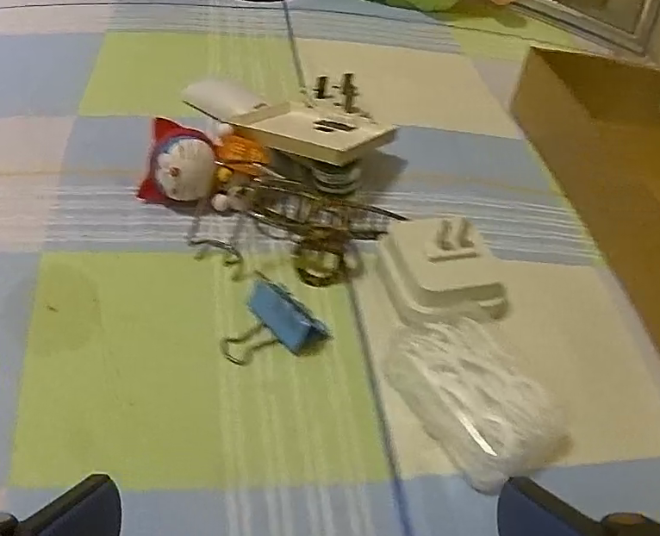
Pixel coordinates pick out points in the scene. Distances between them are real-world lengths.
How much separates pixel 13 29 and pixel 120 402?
0.442m

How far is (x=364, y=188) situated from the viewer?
1.426ft

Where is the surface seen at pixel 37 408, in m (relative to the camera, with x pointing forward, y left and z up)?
(0.279, 0.140, -0.065)

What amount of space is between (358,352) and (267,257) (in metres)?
0.083

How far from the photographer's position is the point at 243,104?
1.528 ft

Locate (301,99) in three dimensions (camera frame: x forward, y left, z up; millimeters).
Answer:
(474, 21, 127)

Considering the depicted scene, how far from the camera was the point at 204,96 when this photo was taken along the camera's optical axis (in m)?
0.474

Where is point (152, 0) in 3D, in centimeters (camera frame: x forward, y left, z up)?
(61.7, 18.2, 28.4)

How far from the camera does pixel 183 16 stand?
1.957ft

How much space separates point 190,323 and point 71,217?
113mm

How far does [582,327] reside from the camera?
1.223ft

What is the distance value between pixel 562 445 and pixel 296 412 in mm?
139

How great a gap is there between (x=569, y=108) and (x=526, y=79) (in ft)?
0.241

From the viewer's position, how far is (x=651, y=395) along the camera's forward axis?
343 mm

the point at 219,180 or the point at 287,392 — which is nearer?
the point at 287,392

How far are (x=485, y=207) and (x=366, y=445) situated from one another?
213mm

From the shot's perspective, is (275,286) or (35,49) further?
(35,49)

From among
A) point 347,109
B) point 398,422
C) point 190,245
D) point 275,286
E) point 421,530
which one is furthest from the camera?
point 347,109

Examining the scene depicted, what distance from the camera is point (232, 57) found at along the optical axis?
54.6 centimetres

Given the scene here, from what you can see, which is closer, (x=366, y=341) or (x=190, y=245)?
(x=366, y=341)

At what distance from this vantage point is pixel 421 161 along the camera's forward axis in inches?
18.47

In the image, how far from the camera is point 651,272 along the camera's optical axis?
0.371 metres

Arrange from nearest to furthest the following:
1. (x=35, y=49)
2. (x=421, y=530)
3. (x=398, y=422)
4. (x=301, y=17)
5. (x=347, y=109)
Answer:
1. (x=421, y=530)
2. (x=398, y=422)
3. (x=347, y=109)
4. (x=35, y=49)
5. (x=301, y=17)
